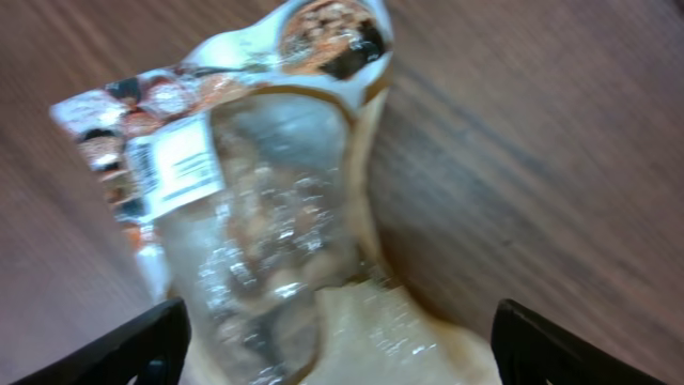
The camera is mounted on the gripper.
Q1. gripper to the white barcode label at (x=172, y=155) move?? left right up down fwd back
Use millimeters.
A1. left: 69 millimeters, up: 25 millimeters, forward: 64 millimeters

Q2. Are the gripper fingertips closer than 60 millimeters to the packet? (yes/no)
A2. no

